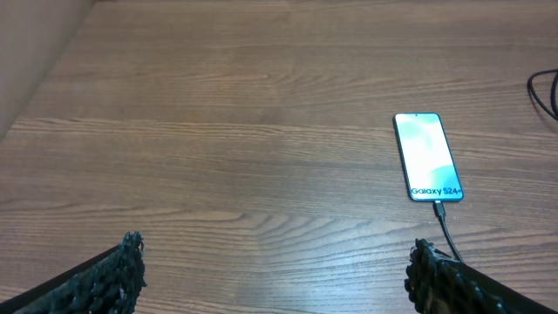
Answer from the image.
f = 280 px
[request] How far off are the gripper fingertips from the phone?
A. 0.408 meters B. 0.195 meters C. 0.045 meters D. 0.093 meters
[reply] A
